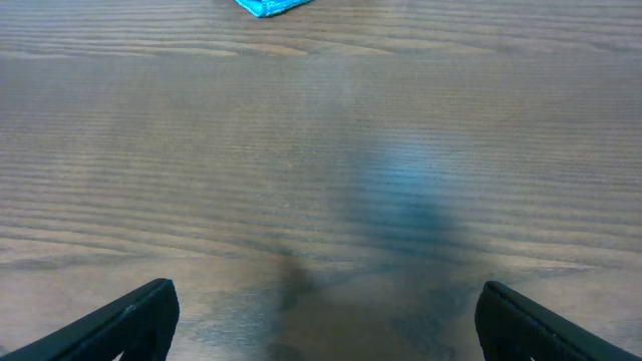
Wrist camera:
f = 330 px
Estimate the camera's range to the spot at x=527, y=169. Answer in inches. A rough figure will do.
8 in.
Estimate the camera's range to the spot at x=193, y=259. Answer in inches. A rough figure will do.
8 in.
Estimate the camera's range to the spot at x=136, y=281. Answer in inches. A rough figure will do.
7 in.
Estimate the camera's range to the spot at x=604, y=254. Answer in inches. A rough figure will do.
7 in.
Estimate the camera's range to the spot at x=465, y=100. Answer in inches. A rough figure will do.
10 in.
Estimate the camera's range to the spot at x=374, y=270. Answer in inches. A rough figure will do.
7 in.
